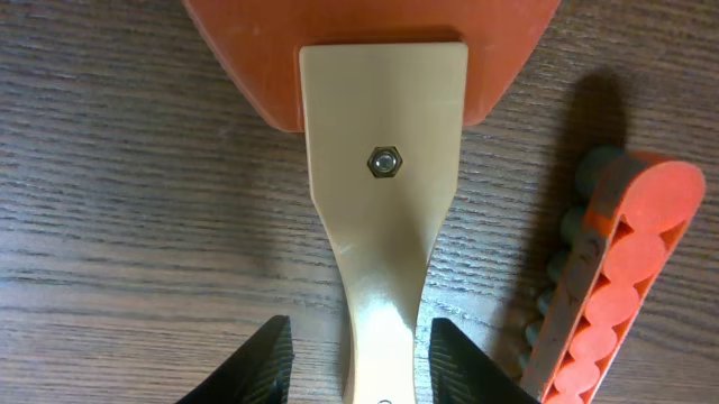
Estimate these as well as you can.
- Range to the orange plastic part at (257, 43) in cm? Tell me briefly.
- 7.3 cm.
